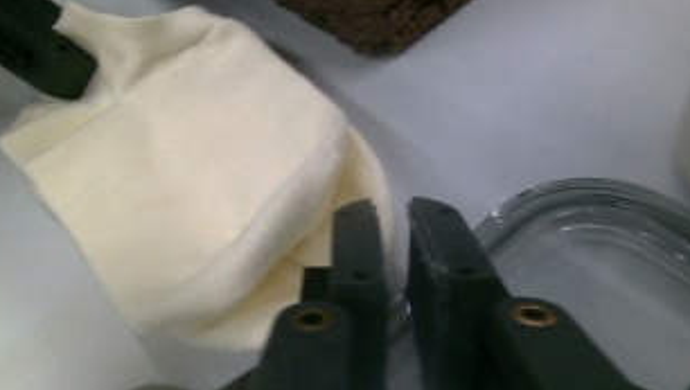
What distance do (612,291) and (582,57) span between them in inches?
3.12

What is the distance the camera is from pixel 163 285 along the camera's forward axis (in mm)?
103

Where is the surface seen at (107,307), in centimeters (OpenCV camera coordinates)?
(-6.9, 3.3, 14.1)

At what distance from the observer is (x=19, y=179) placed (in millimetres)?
183

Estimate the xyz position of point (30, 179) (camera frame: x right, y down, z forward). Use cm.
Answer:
(-8.7, -0.4, 13.5)

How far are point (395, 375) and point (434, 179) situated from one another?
0.062m

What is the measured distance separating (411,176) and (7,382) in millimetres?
127

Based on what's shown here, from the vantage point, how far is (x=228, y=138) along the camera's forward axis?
0.133 metres

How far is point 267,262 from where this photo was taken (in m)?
0.101

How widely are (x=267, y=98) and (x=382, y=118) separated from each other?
0.128ft

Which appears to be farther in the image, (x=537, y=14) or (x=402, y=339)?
(x=537, y=14)

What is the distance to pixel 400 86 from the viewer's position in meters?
0.164

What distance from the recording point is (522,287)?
115 millimetres

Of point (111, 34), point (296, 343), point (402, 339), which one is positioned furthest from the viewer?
point (111, 34)

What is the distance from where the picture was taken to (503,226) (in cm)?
12.4

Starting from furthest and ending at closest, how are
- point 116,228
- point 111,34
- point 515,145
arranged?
1. point 111,34
2. point 515,145
3. point 116,228

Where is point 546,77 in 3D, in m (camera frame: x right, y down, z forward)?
(0.063, -0.036, 0.152)

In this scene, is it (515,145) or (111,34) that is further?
(111,34)

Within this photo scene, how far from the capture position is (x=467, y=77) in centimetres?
15.9

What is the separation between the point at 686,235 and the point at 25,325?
0.587 ft

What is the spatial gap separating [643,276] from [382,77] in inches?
3.91

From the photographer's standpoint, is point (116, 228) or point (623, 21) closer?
point (116, 228)

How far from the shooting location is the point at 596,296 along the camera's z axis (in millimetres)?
110
